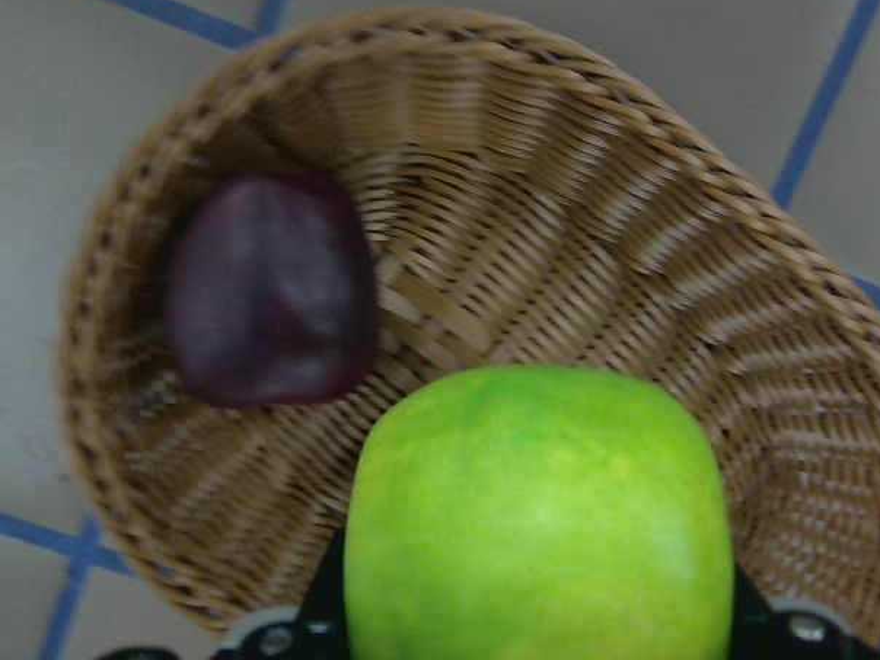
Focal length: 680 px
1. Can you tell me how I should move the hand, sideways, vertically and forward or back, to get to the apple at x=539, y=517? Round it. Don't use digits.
zero centimetres right, two centimetres up and three centimetres back
